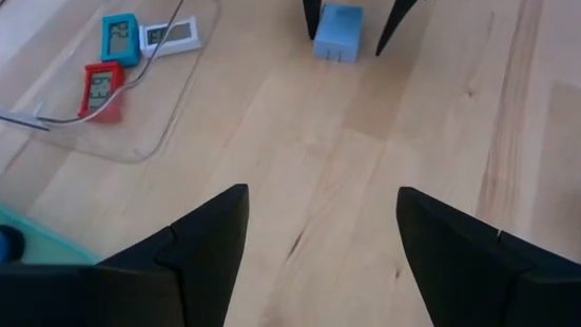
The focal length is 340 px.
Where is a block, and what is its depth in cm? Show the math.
Location: (339, 33)
Endpoints: (334, 59), (343, 4)
Apparent size = sqrt((343 - 334)^2 + (59 - 4)^2) = 56 px
Actual size: about 6.2 cm
Distance = focal length * actual size / apparent size = 340 * 6.2 / 56 = 37.6 cm
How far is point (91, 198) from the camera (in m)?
0.317
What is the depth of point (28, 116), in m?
0.355
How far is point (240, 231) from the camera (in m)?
0.095
